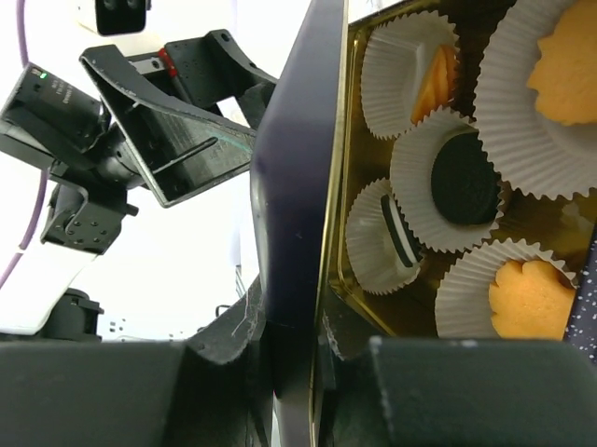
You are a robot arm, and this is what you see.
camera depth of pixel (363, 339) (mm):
76
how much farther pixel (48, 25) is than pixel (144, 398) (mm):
676
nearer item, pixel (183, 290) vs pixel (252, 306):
pixel (252, 306)
